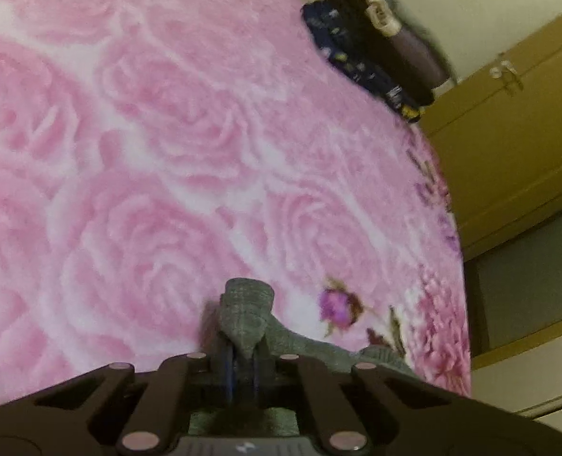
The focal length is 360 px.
[request] Measured from the camera, is the spot at column 64, row 109 farther than the spot at column 457, row 16? Return a boolean.
[reply] false
[request] Measured from the camera, is the spot at column 332, row 91 farther than the spot at column 150, row 251? Return a boolean.
[reply] true
[request] Measured from the camera, is the spot at column 192, row 121 farther than the spot at column 26, row 190? Return a boolean.
[reply] true
[request] Depth estimate for the spot at column 301, row 204, please. Measure in millimeters.
[reply] approximately 276 millimetres
[request] How far is the spot at column 150, row 251 to the spot at column 26, row 190? Measure in millimeters.
[reply] approximately 69 millimetres
